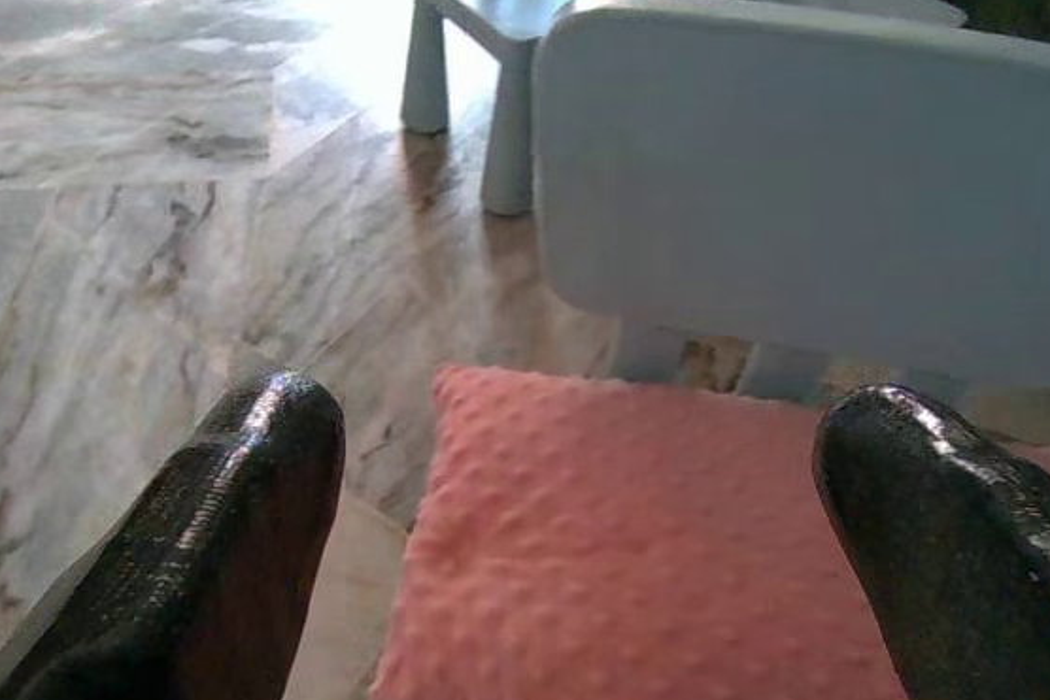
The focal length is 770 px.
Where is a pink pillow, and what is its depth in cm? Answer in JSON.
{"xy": [633, 610], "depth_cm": 37.3}
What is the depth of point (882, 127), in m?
0.369
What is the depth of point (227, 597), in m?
0.067
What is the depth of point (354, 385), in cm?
101.5
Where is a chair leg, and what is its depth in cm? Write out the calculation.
Pixel: (423, 102)
Opposite edges: (425, 2), (425, 133)
Size in pixels = 133 - 2 = 131 px
Real size ≈ 21.9 cm
Distance from the camera = focal length × real size / size in pixels = 770 × 21.9 / 131 = 128.7 cm
